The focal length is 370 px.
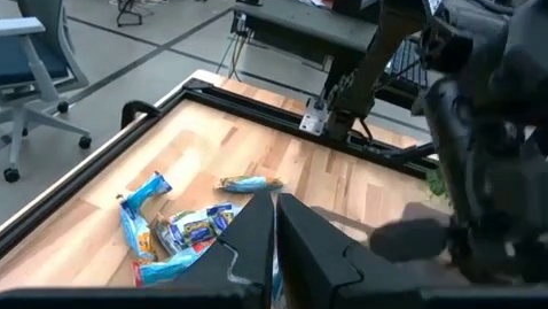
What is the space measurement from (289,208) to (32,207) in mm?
477

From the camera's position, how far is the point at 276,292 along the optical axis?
0.445 m

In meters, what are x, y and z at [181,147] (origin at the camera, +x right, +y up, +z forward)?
(-0.156, 0.012, 0.615)

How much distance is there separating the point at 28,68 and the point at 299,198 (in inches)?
50.57

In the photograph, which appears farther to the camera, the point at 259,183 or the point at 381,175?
the point at 381,175

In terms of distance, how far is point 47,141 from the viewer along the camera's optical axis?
5.498ft

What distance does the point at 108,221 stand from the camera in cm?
47.4

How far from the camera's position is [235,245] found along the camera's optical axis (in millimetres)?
73

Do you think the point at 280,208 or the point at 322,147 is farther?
the point at 322,147

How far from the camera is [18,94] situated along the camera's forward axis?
4.870 ft

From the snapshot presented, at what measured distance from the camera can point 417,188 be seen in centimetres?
67.3

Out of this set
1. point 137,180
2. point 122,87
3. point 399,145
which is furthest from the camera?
point 122,87

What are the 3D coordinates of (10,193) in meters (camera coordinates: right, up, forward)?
(-1.076, -0.161, 1.422)

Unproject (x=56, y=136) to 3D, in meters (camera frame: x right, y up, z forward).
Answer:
(-1.061, 0.088, 1.715)

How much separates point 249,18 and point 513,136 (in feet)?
3.201

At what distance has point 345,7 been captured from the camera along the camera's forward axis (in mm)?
1223

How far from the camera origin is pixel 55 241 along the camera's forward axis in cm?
43.4

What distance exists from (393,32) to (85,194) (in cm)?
53.0

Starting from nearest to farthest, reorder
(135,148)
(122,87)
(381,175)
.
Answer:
(135,148) < (381,175) < (122,87)

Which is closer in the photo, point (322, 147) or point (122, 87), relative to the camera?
point (322, 147)

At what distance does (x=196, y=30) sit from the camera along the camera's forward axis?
3012 mm

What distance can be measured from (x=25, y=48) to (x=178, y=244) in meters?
1.199

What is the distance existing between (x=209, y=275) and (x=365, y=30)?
1206 mm
